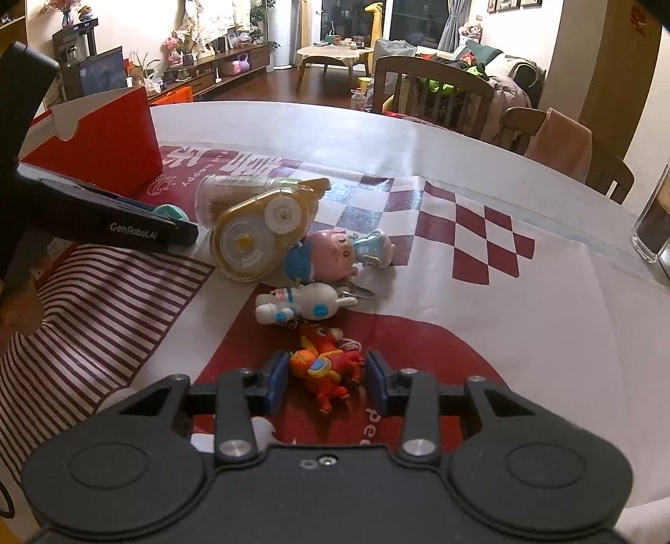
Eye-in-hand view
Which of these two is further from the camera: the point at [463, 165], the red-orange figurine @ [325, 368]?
The point at [463, 165]
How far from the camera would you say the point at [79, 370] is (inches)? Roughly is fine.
About 6 inches
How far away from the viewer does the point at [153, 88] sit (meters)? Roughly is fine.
About 1.95 meters
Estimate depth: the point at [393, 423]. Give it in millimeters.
About 147 millimeters
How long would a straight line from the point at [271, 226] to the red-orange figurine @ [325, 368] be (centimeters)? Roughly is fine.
About 9 centimeters
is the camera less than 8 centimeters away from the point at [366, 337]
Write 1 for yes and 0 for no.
0
